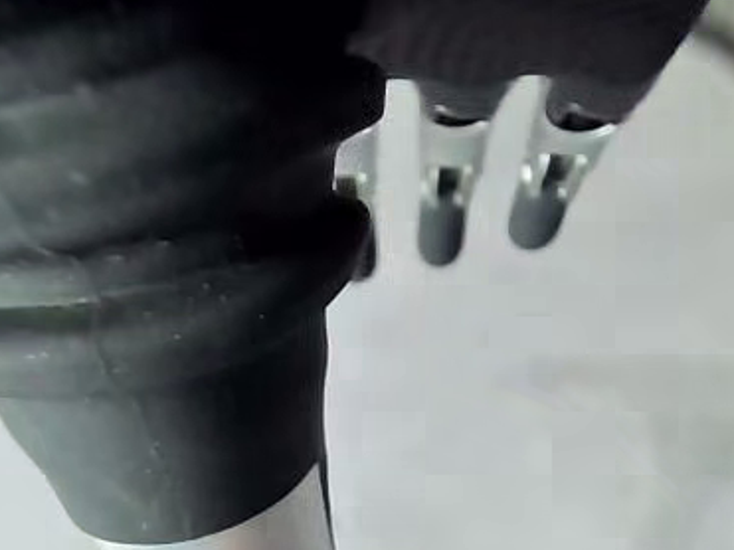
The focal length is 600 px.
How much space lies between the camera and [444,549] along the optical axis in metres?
0.224

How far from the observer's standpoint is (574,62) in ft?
0.302

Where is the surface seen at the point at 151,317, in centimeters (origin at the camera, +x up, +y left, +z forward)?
(-0.4, 2.0, 5.7)

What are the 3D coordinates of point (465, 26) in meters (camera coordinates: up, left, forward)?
(0.033, -0.013, 0.083)

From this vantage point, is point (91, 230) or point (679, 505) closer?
point (91, 230)

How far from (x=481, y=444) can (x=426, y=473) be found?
29 millimetres

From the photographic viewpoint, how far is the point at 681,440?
26.2cm

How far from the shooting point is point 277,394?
6.7cm

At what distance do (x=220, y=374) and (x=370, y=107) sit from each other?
0.107 ft

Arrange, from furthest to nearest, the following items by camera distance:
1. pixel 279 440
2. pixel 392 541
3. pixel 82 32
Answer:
pixel 392 541 → pixel 279 440 → pixel 82 32

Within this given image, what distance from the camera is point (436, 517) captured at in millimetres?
231

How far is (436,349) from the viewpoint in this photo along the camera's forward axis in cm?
27.8

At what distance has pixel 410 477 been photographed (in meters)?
0.240

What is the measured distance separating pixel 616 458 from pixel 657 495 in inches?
0.91

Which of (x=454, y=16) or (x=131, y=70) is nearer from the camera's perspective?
(x=131, y=70)

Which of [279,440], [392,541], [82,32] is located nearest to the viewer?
[82,32]

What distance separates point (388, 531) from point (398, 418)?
4.8 cm

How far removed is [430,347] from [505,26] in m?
0.207

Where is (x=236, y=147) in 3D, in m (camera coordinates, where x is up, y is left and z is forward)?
(0.011, 0.011, 0.053)

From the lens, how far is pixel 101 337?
0.056m

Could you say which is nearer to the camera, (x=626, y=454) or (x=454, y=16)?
(x=454, y=16)

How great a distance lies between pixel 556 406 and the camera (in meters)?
0.267
